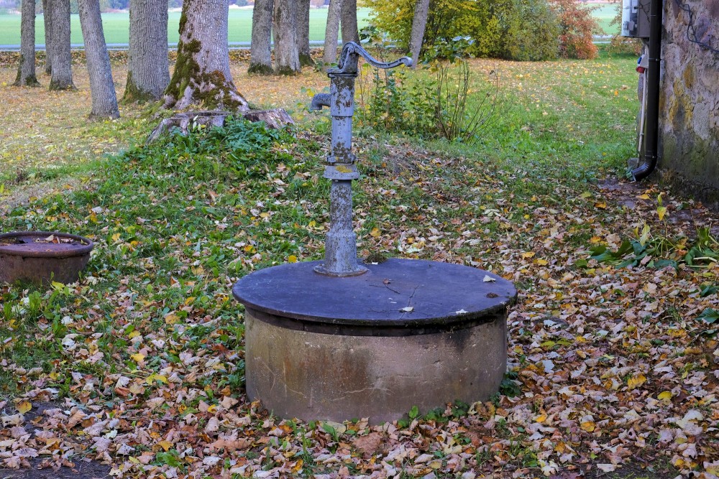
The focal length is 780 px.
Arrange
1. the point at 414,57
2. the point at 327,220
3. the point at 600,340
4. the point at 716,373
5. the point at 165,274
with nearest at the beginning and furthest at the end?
the point at 716,373 < the point at 600,340 < the point at 165,274 < the point at 327,220 < the point at 414,57

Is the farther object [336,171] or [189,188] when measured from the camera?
[189,188]

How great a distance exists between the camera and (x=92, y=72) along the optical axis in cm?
1438

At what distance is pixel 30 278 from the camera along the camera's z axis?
6363mm

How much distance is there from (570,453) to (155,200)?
5.72m

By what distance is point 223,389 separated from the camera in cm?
503

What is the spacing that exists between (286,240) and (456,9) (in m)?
20.2

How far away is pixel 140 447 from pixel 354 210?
455 centimetres

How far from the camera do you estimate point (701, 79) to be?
7758 millimetres

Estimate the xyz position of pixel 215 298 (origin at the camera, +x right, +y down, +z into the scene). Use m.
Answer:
(-1.18, 0.48, 6.37)

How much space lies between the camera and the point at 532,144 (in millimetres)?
12500

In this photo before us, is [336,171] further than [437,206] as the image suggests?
No

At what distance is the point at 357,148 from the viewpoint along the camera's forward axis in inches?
397

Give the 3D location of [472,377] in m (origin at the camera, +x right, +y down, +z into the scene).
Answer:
(0.66, 0.80, 4.52)

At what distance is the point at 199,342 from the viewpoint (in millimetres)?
5645

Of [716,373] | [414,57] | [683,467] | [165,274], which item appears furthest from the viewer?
[414,57]

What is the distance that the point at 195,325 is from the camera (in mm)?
5895

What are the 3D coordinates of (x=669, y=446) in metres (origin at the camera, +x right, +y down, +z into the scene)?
(1.61, 1.07, 4.03)

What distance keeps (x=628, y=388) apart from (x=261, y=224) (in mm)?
4345

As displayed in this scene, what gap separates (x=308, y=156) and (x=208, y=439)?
5591 millimetres

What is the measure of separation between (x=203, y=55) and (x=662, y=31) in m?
6.32

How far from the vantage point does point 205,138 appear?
960cm

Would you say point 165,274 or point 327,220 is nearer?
point 165,274
